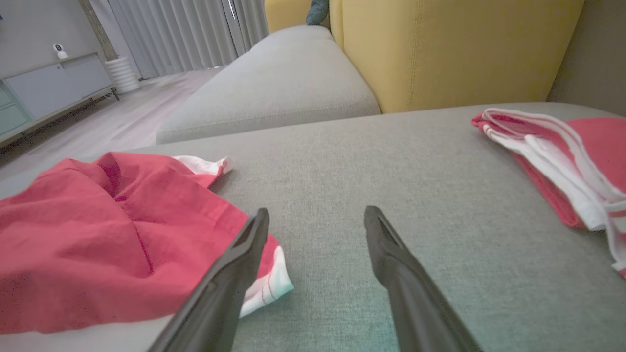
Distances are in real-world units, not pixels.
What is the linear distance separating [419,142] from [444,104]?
0.892ft

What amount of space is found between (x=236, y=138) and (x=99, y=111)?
2.959 metres

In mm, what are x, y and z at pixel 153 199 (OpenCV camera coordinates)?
(-123, 3, 184)

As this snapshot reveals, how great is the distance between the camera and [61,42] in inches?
87.70

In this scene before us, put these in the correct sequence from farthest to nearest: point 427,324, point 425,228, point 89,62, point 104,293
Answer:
1. point 89,62
2. point 425,228
3. point 104,293
4. point 427,324

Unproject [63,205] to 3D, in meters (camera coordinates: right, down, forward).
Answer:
(-0.183, 0.007, 0.169)

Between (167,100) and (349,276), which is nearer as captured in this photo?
(349,276)

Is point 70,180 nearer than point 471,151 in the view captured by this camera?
Yes

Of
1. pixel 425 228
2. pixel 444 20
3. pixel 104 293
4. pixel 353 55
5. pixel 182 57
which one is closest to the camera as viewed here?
pixel 104 293

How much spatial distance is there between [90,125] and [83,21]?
60.27 inches

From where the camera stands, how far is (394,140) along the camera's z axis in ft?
0.904

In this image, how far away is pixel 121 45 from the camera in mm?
2985

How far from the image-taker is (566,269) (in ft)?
0.443

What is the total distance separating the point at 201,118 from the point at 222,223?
47.8cm

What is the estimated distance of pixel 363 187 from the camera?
0.210 metres

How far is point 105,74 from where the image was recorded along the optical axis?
2488 millimetres

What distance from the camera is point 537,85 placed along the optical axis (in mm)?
439

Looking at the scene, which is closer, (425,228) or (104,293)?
(104,293)

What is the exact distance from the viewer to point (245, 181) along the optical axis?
241mm

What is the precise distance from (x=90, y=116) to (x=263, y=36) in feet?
7.456

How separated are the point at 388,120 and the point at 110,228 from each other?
0.320 metres

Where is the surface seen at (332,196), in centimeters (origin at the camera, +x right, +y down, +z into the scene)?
(1.6, 0.1, 20.5)

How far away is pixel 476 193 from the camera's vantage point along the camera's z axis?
190 mm
